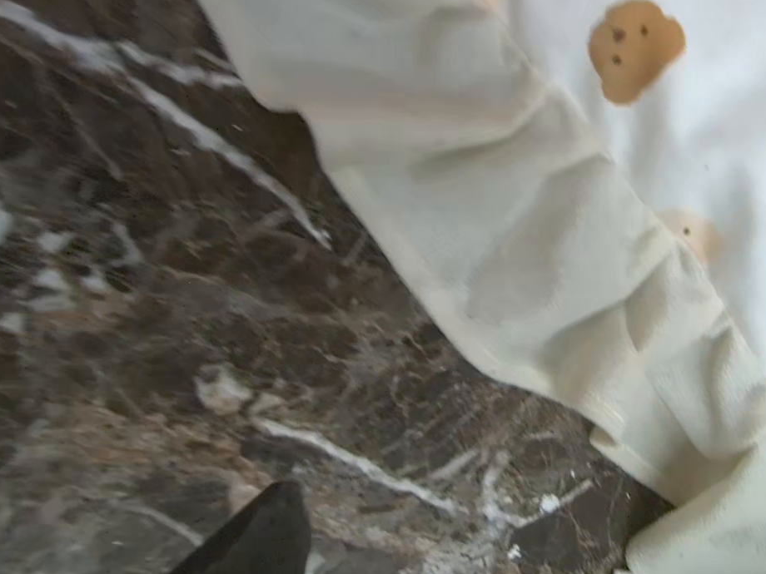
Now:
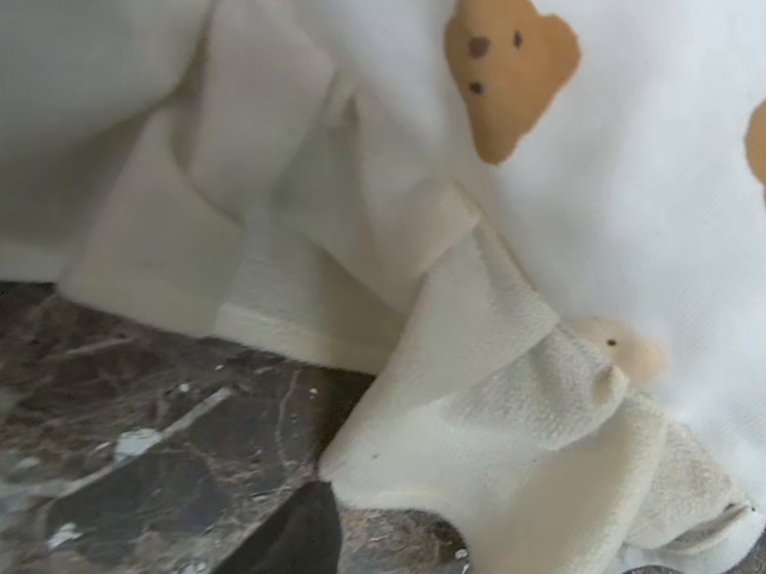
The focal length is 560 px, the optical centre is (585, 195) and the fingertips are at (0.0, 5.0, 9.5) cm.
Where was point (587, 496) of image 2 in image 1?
out of view
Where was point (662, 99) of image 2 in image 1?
out of view
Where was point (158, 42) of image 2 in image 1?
[630, 273]
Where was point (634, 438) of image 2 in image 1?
out of view
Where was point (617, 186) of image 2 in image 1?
out of view
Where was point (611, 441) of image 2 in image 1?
out of view
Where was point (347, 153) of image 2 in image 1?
[713, 357]
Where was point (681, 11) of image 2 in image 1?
out of view
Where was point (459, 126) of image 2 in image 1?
out of view
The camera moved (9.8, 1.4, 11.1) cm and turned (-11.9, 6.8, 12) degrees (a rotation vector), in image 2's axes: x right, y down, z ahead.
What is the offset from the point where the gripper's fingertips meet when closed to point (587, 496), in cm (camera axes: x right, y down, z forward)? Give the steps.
In image 1: out of view, so can't triangulate
Depth by eye ≈ 17.4 cm
Right of the camera ≈ 0.1 cm
Down from the camera ≈ 8.8 cm
Offset = (right, down, depth) - fingertips = (0.1, 8.8, 17.4) - (0.0, 5.0, 9.5) = (0.1, 3.8, 7.9) cm
Between the fingers? no
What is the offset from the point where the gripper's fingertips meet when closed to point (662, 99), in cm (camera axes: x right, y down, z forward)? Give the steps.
In image 1: out of view, so can't triangulate
Depth by eye ≈ 14.2 cm
Right of the camera = (x - centre x) × depth / focal length = (662 - 585) × 14.2 / 560 = 2.0 cm
Down from the camera = (y - centre y) × depth / focal length = (99 - 195) × 14.2 / 560 = -2.4 cm
Offset = (right, down, depth) - fingertips = (2.0, -2.4, 14.2) - (0.0, 5.0, 9.5) = (2.0, -7.4, 4.7) cm
Between the fingers? no
